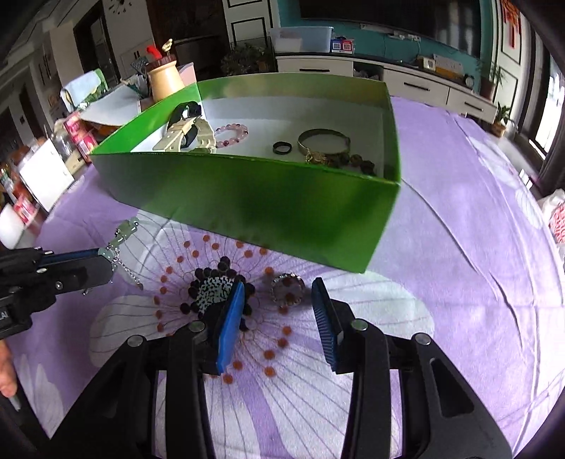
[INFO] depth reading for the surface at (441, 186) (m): 0.175
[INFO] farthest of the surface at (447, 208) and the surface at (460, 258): surface at (447, 208)
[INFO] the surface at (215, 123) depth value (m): 0.300
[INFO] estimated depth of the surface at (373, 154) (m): 0.206
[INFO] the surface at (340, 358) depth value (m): 0.066
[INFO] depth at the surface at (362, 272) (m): 0.128
